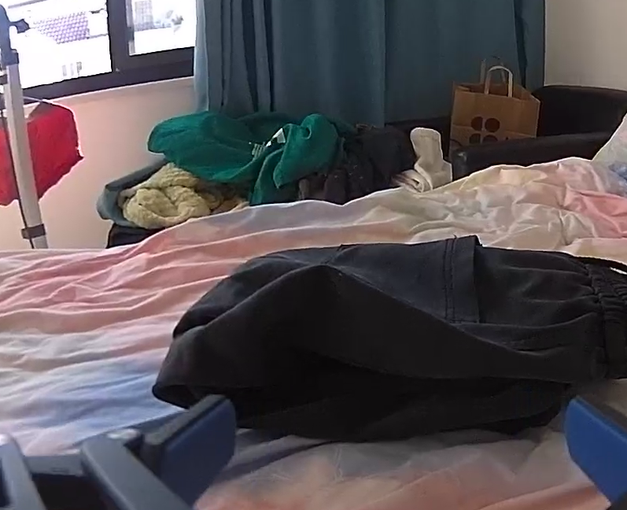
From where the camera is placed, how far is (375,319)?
38.0 cm

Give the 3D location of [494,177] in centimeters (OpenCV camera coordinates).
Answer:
(32.3, -14.2, 101.7)

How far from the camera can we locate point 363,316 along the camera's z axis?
15.04 inches

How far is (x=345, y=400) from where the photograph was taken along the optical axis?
39.6 centimetres

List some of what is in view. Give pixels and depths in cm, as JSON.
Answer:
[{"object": "black shorts", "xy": [417, 339], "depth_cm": 37.2}, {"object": "bed", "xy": [0, 327], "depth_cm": 61.8}]

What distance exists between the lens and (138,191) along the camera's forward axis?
5.497ft

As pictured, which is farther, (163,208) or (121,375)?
(163,208)

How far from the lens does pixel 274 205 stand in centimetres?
86.3

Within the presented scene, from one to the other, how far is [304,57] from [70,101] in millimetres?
835

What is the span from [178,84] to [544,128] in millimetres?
1301

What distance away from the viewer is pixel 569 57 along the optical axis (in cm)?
197.2

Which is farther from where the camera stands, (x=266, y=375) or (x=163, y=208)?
(x=163, y=208)

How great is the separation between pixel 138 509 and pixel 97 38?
2174mm

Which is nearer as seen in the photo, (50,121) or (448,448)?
(448,448)

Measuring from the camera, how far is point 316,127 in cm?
156.9

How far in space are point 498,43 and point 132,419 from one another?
81.66 inches

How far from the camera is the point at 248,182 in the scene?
1.67 meters

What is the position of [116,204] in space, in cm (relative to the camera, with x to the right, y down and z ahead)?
(-60.2, -15.3, 171.0)
